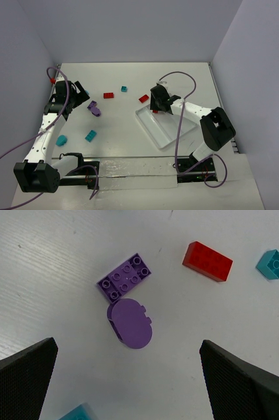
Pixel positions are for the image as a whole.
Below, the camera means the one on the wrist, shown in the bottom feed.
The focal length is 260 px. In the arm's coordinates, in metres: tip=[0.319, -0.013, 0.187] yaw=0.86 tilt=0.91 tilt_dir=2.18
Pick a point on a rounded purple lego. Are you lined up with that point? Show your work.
Rounded purple lego: pixel (130, 324)
Spot straight below the gripper: (90, 325)
Gap right in the image ≈ 0.043 m
Gap up in the image ≈ 0.003 m
Image right, in the arm's axes = (cos(yaw), sin(yaw)) = (cos(0.86), sin(0.86)) = (0.652, 0.758)
Image up, in the arm's axes = (-sin(yaw), cos(yaw)) = (-0.758, 0.652)
Move = gap right × image right + gap up × image up = 0.043 × (0.652, 0.758) + 0.003 × (-0.758, 0.652) = (0.026, 0.035) m
New position = tip + move = (0.319, -0.013) + (0.026, 0.035) = (0.345, 0.022) m
Distance to move = √(0.026² + 0.035²) = 0.044 m
Lined up (within 0.02 m)? 0.044 ≥ 0.02, so no
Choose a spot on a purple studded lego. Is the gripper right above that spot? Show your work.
Purple studded lego: pixel (124, 277)
Spot straight below the gripper: (90, 325)
Gap right in the image ≈ 0.037 m
Gap up in the image ≈ 0.058 m
Image right, in the arm's axes = (cos(yaw), sin(yaw)) = (cos(0.86), sin(0.86)) = (0.652, 0.758)
Image up, in the arm's axes = (-sin(yaw), cos(yaw)) = (-0.758, 0.652)
Move = gap right × image right + gap up × image up = 0.037 × (0.652, 0.758) + 0.058 × (-0.758, 0.652) = (-0.020, 0.066) m
New position = tip + move = (0.319, -0.013) + (-0.020, 0.066) = (0.299, 0.053) m
Distance to move = √((-0.020)² + 0.066²) = 0.069 m
Lined up (within 0.02 m)? 0.069 ≥ 0.02, so no
